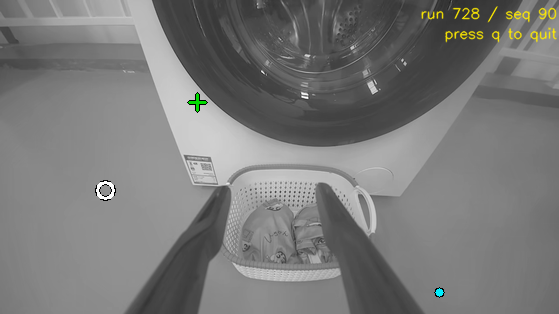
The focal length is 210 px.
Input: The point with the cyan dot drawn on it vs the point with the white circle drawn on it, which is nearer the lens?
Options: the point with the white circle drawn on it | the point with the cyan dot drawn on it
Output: the point with the cyan dot drawn on it
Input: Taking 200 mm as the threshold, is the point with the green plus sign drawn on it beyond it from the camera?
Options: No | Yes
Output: Yes
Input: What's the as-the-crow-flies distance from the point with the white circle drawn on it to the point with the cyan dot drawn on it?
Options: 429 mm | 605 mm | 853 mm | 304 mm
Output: 853 mm
